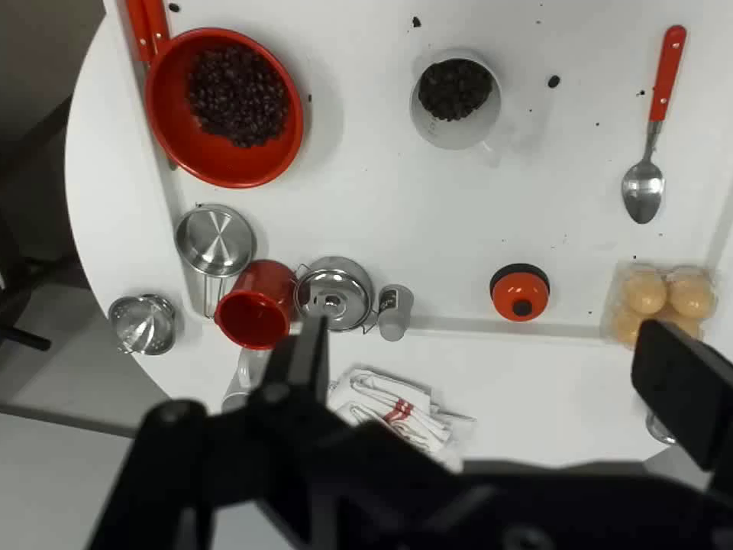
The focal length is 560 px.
Q1. Find the depth of the larger red bowl near column 282, row 145.
A1. 0.638 metres

Q2. Find the depth of the surface at column 308, row 255.
A2. 0.723 metres

Q3. Find the depth of the surface at column 420, row 478.
A3. 0.086 metres

